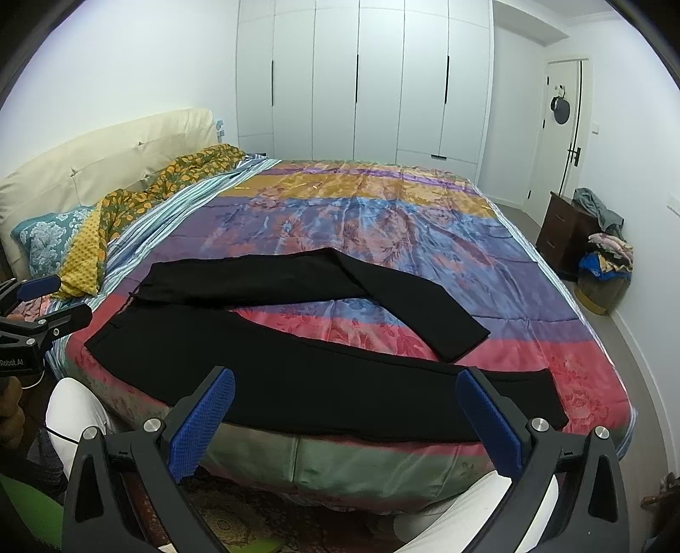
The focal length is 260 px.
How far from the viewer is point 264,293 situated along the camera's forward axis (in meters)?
0.501

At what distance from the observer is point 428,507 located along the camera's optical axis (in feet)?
0.982

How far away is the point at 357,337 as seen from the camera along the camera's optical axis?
42.8cm

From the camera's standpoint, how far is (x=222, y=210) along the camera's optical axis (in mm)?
937

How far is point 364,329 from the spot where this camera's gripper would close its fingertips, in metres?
0.316

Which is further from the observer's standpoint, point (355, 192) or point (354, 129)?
point (354, 129)

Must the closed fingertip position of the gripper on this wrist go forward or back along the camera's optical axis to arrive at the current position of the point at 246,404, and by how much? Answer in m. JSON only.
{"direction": "forward", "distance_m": 0.179}

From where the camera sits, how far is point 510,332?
0.430 meters

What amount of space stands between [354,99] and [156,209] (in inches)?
75.45

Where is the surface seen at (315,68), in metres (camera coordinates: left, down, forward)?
(0.270, -2.048, 1.724)

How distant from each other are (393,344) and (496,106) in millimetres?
2710

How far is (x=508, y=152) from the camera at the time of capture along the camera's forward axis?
2.017 metres

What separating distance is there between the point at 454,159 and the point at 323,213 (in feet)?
6.214

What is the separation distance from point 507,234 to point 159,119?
196.2 centimetres

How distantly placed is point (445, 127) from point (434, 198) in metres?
1.481

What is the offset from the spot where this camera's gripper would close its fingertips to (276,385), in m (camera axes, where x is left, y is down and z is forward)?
(0.097, 0.093, 0.208)

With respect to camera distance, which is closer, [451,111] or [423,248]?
[423,248]

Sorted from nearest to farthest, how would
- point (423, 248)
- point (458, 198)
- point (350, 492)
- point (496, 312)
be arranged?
point (350, 492) < point (496, 312) < point (423, 248) < point (458, 198)

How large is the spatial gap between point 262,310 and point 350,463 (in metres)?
0.310

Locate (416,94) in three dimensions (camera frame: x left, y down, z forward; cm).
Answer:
(-63.0, -175.0, 176.6)

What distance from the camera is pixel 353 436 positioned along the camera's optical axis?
0.294 metres

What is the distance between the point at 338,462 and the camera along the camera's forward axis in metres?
0.284

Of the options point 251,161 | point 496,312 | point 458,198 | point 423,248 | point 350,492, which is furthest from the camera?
point 251,161

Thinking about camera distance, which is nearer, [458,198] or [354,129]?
[458,198]

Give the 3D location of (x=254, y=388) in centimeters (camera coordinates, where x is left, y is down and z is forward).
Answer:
(12.6, 13.4, 32.9)

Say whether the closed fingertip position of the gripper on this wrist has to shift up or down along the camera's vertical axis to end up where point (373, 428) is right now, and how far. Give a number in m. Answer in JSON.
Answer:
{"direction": "down", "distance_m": 0.134}

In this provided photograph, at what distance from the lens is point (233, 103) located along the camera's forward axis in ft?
6.362
